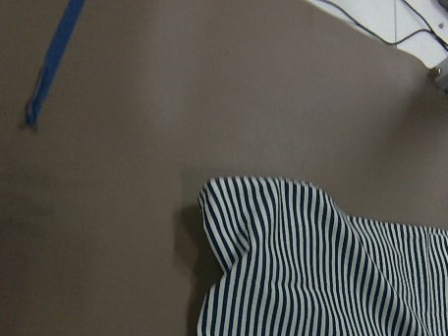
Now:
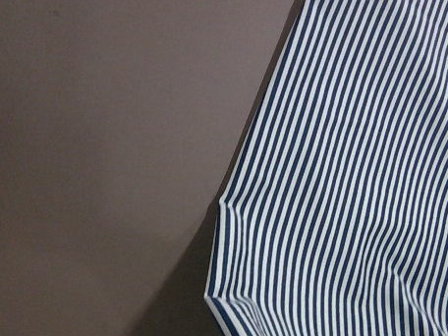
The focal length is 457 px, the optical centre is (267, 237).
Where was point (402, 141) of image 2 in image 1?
out of view
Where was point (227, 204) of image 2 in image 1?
out of view
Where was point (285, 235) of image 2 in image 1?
out of view
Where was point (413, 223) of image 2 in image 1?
out of view
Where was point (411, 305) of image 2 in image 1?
out of view
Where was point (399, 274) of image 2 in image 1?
out of view
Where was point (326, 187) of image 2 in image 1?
out of view
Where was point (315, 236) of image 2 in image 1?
out of view
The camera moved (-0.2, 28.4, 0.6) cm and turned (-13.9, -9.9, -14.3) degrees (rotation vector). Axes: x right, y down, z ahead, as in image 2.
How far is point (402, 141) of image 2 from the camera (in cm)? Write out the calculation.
In image 1: out of view, so can't triangulate
Depth by eye ≈ 33.6 cm
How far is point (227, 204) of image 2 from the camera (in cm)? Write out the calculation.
In image 1: out of view, so can't triangulate
Depth by eye ≈ 28.8 cm
